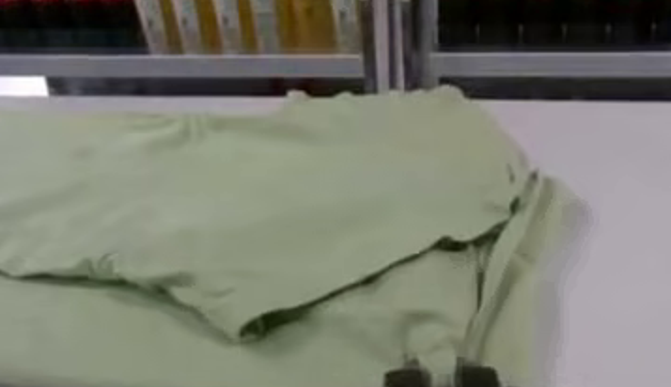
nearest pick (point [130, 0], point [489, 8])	point [489, 8]
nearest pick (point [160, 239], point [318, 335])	point [318, 335]
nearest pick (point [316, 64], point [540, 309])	point [540, 309]
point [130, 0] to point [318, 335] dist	43.1 in
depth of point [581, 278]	11.2 in
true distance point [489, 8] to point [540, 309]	34.4 in
